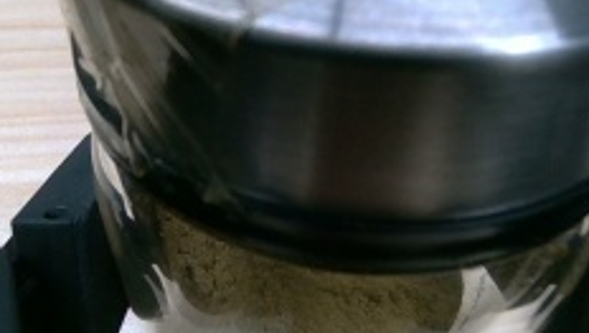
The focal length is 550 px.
Prompt: Who's farther from the camera here, the surface at 54,31 or the surface at 90,319?
Response: The surface at 54,31.

Prompt: Tell me how far into the scene the surface at 74,90 sits, measured from the camera. (Unit: centimetres) Round it.
Response: 19 centimeters.

Prompt: how far the surface at 52,306 from the surface at 59,85
(Unit: centimetres) Round it.
Response: 14 centimeters.

Prompt: Find the distance between the surface at 59,85 and the camera. (Unit: centimetres) Round it.
Response: 19 centimeters.

Prompt: Work out how far the surface at 90,319 is from the surface at 6,151. (Unit: centimetres) Round it.
Response: 12 centimeters.

Prompt: Estimate how far the surface at 74,90 lies from the surface at 57,151 in the physical scene. (Unit: centimetres) Round it.
Response: 3 centimeters.

Prompt: What is the depth value of the surface at 57,151? (Unit: centimetres) Round it.
Response: 17 centimeters.

